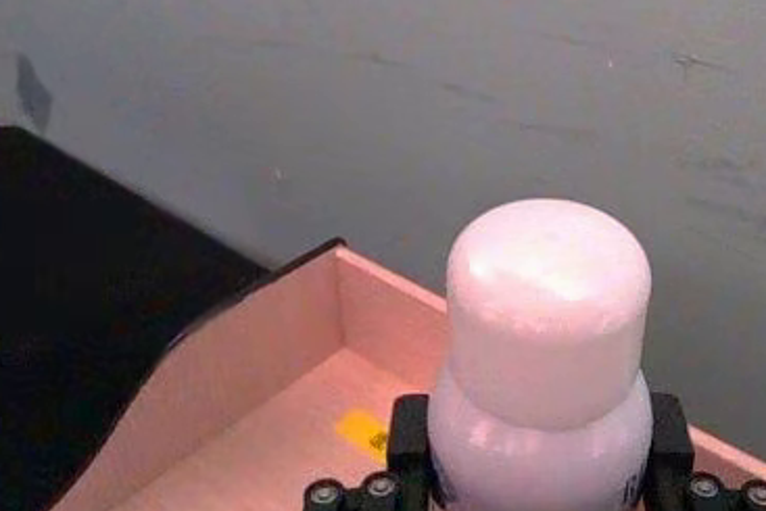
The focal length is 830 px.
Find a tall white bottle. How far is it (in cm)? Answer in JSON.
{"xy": [537, 405], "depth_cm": 13.0}
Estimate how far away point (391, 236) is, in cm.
48.1
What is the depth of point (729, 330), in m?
0.355
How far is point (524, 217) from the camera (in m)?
0.139
